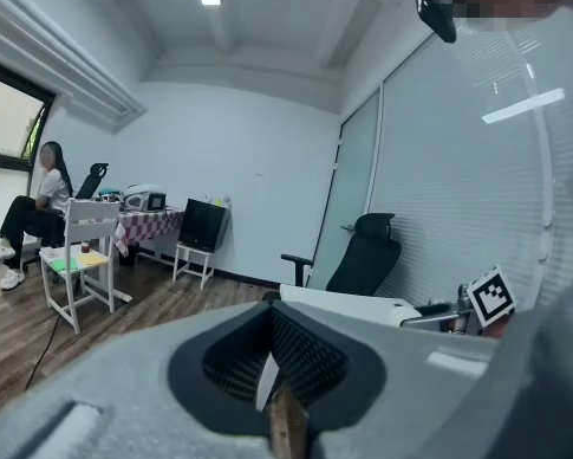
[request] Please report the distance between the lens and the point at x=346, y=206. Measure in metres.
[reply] ~1.7 metres
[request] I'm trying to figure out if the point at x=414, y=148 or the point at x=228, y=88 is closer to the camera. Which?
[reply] the point at x=414, y=148
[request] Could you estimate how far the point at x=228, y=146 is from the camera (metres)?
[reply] ~2.0 metres
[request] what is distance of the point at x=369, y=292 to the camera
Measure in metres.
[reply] ~0.8 metres
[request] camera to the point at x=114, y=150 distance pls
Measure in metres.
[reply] ~1.8 metres
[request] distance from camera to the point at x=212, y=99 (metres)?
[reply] ~1.9 metres
